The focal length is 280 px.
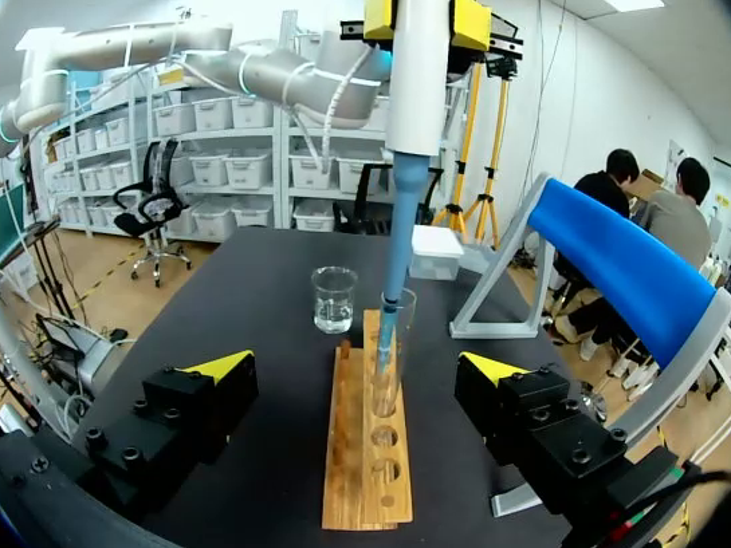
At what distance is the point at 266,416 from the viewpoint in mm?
285

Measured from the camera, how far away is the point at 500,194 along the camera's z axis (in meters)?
2.25

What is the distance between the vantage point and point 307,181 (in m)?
1.78

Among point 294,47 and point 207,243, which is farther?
point 207,243

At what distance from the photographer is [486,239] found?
7.923ft

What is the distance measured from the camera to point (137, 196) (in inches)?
69.39

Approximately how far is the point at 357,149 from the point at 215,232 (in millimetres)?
1278

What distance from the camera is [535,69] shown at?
161.7 cm

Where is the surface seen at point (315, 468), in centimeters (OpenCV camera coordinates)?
(-4.9, 20.1, 23.8)

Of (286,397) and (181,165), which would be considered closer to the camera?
(286,397)

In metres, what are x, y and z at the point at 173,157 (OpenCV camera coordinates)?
(-1.508, -0.897, 1.712)

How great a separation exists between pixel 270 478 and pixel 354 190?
1.74m

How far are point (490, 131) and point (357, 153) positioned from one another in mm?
1119

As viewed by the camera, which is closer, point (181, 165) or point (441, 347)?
point (441, 347)

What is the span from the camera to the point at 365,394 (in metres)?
0.24

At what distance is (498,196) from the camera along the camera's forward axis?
2.27m

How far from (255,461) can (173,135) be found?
221.6 cm
